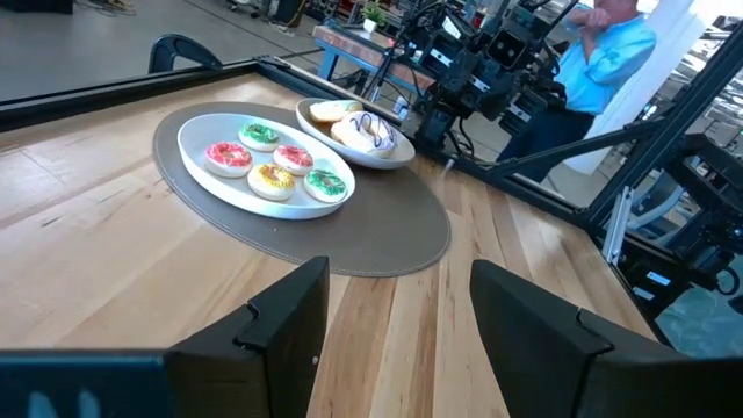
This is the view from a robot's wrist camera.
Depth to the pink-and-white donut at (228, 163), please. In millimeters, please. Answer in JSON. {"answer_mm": 391}
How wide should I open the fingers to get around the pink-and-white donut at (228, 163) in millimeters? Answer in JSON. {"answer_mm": 47}
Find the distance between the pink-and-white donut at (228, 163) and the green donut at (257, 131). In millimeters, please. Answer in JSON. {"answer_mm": 102}
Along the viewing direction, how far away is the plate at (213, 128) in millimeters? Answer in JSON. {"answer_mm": 449}
